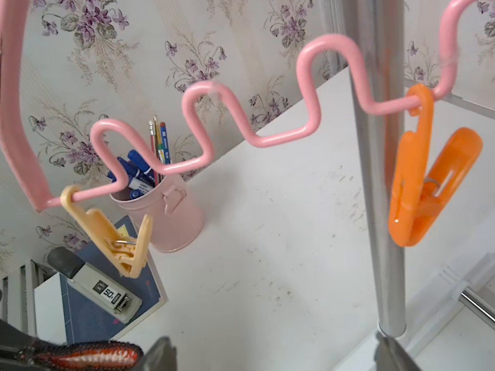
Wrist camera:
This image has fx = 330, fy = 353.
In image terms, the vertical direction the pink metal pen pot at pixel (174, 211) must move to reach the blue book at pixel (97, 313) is down.
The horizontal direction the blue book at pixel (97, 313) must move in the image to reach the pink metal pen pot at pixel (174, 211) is right.
